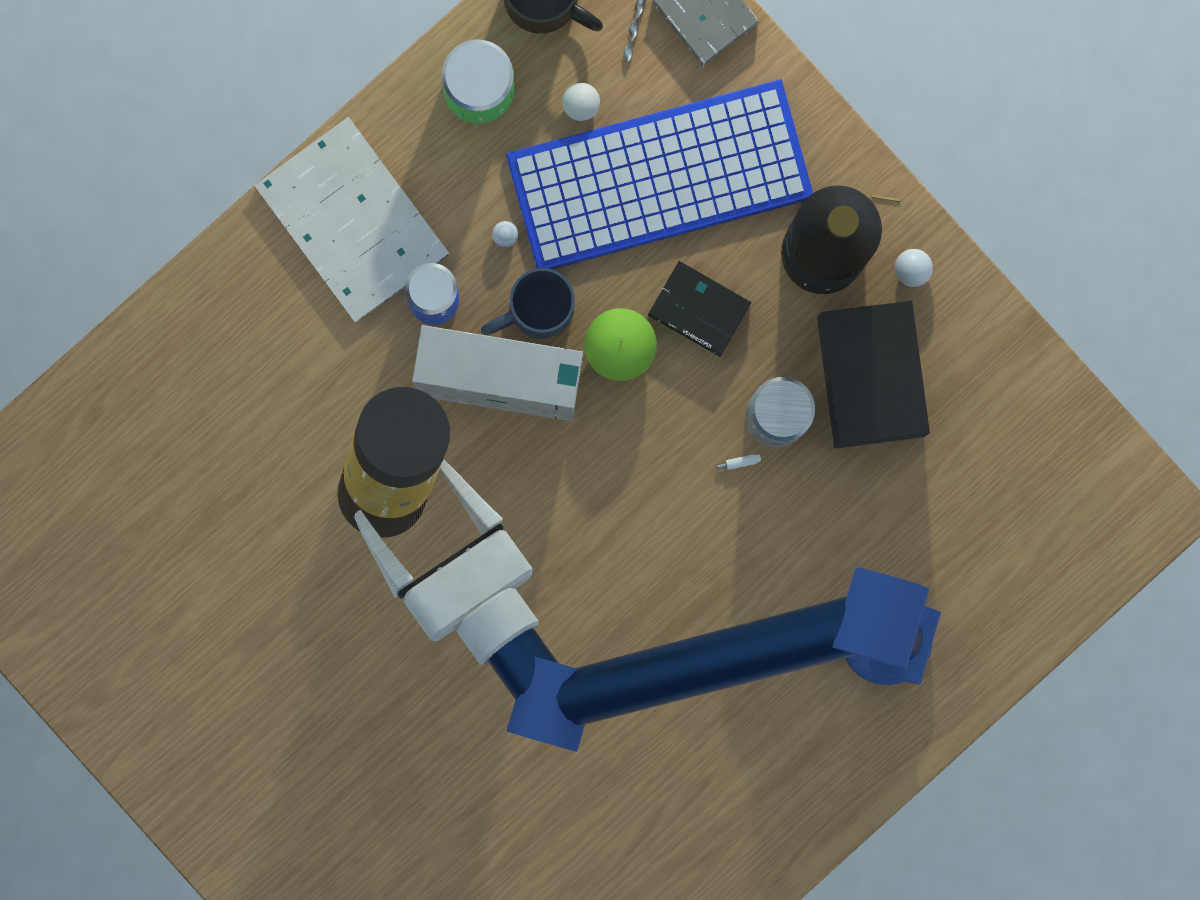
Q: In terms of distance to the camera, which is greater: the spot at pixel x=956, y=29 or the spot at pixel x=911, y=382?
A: the spot at pixel x=956, y=29
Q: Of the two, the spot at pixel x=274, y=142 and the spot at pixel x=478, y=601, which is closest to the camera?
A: the spot at pixel x=478, y=601
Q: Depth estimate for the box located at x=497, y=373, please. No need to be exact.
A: 4.4 m
